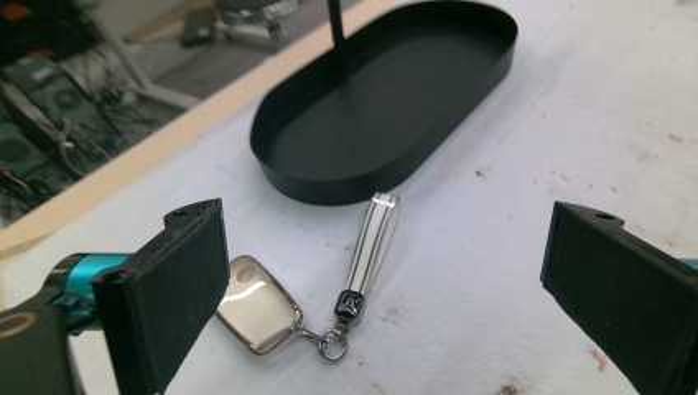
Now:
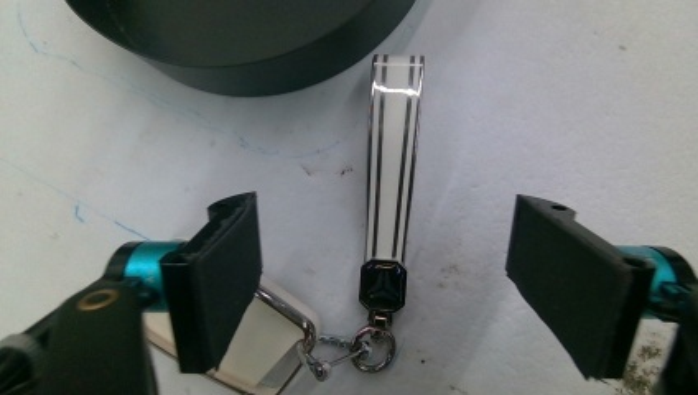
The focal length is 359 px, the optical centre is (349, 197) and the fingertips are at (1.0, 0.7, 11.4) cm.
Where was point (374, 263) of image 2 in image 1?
[348, 292]
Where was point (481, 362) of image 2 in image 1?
[398, 373]
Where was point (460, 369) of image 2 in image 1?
[383, 375]
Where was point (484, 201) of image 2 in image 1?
[421, 278]
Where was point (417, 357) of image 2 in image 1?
[358, 360]
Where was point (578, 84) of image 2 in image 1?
[484, 230]
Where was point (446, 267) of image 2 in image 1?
[390, 309]
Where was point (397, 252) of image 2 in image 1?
[362, 289]
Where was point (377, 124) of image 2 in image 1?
[368, 222]
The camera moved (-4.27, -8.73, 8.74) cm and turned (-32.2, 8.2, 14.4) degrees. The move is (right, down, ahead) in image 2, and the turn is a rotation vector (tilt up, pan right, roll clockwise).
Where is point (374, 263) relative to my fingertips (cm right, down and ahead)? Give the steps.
Same point in image 1: (348, 292)
Lens distortion: small
Corrected for the turn = (348, 292) rotated by (32.2, -8.2, -14.4) degrees = (293, 90)
Parallax in y = 90 − 263 = -173 px
Pixels from centre = 90 − 197 = -107 px
Depth = (focal length × move down − pixels from centre × move ahead) ÷ parallax = (359 × (-8.73) − (-107) × 8.74) ÷ (-173) = (-3134.07 − (-935.18)) ÷ (-173) = -2198.89 ÷ (-173) = 12.7 cm
Right of the camera = (x − centre x) × depth ÷ focal length = (374 − 349) × 12.7 ÷ 359 = 0.9 cm
Down from the camera = (y − centre y) × depth ÷ focal length = (263 − 197) × 12.7 ÷ 359 = 2.3 cm
Offset = (right, down, depth) − fingertips = (0.9, 2.3, 12.7) − (1.0, 0.7, 11.4) = (-0.1, 1.6, 1.3) cm
Between the fingers? no
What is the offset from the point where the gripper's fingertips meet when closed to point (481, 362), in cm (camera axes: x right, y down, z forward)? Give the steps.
Same point in image 1: (398, 373)
Lens distortion: small
Corrected for the turn = (398, 373) rotated by (32.2, -8.2, -14.4) degrees = (357, 150)
Parallax in y = 150 − 362 = -212 px
Pixels from centre = 150 − 197 = -47 px
Depth = (focal length × move down − pixels from centre × move ahead) ÷ parallax = (359 × (-8.73) − (-47) × 8.74) ÷ (-212) = (-3134.07 − (-410.78)) ÷ (-212) = -2723.29 ÷ (-212) = 12.8 cm
Right of the camera = (x − centre x) × depth ÷ focal length = (481 − 349) × 12.8 ÷ 359 = 4.7 cm
Down from the camera = (y − centre y) × depth ÷ focal length = (362 − 197) × 12.8 ÷ 359 = 5.9 cm
Offset = (right, down, depth) − fingertips = (4.7, 5.9, 12.8) − (1.0, 0.7, 11.4) = (3.7, 5.2, 1.4) cm
Between the fingers? no
